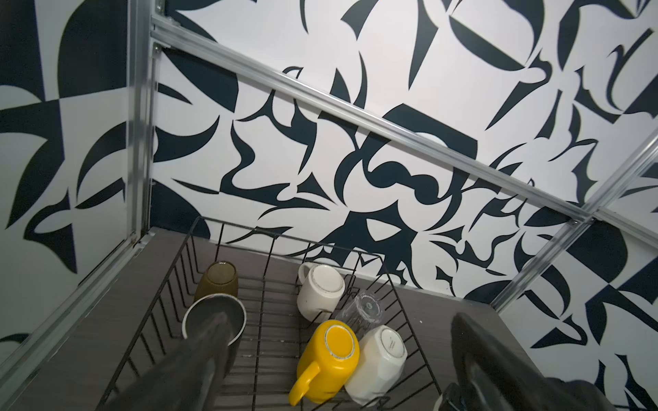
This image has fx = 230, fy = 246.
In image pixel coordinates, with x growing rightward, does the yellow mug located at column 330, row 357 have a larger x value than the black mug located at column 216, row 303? Yes
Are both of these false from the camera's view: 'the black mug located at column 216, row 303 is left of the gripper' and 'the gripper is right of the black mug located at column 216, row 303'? No
